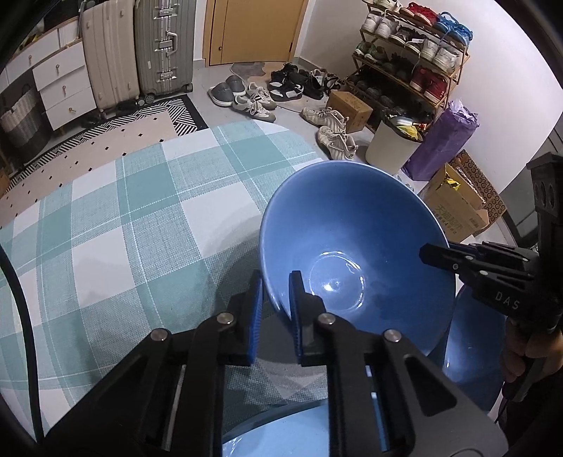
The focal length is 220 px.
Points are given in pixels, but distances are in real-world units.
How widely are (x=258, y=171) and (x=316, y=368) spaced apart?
0.836ft

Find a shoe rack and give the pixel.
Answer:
[411,52]

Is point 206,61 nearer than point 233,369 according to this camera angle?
No

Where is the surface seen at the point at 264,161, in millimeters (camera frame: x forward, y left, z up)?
(302, 16, 82)

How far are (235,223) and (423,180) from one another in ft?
5.420

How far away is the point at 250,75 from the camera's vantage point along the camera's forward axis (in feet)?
5.880

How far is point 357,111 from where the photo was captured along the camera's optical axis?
1.302 metres

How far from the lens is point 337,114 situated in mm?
1327

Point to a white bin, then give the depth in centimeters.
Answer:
(391, 144), 110.8 centimeters

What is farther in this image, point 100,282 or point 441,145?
point 441,145

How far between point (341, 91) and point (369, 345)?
1779 millimetres

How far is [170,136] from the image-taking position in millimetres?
1095

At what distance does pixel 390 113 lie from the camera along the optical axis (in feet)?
3.616

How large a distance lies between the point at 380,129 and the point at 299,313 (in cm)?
138.0

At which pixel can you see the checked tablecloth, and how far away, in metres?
(140, 229), 0.229 metres

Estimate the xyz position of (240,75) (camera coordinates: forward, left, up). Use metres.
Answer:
(1.751, 0.342, 1.395)

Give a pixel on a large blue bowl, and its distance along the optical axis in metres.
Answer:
(355, 253), 0.210 metres

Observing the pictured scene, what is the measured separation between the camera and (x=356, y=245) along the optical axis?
0.210m

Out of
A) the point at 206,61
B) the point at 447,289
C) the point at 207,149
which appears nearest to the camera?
the point at 447,289

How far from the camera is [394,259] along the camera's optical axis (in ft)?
0.633

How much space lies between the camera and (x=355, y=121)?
4.489ft
